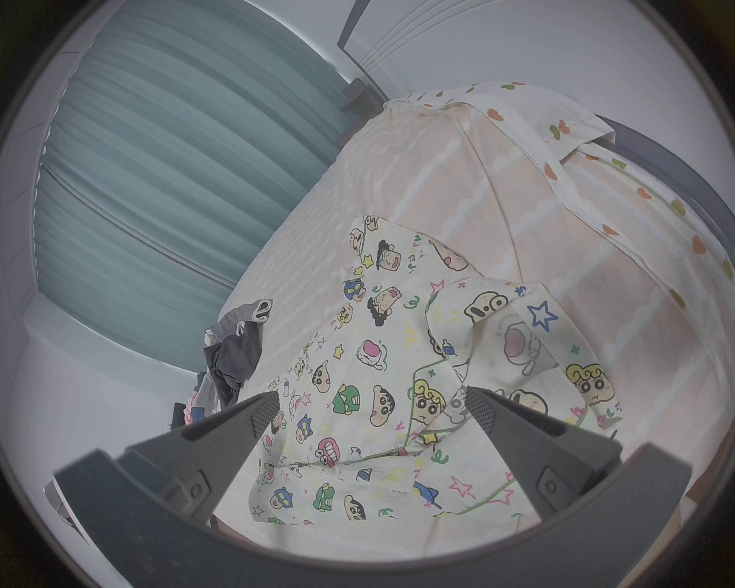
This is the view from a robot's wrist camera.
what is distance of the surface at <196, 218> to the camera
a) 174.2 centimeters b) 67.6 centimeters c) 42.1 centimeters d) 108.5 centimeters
d) 108.5 centimeters

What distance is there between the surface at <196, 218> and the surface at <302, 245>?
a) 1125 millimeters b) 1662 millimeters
a) 1125 millimeters

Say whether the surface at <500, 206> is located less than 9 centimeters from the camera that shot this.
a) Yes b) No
b) No

